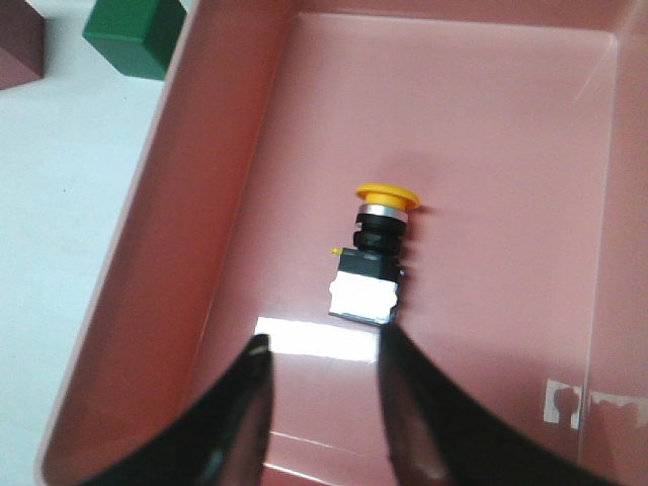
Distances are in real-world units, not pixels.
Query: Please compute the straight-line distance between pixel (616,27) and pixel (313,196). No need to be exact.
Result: 212 mm
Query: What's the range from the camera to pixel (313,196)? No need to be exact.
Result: 316 mm
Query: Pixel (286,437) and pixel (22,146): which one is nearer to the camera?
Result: pixel (286,437)
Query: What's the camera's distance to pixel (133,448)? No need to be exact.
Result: 253 mm
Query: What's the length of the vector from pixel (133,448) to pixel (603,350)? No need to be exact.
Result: 241 mm
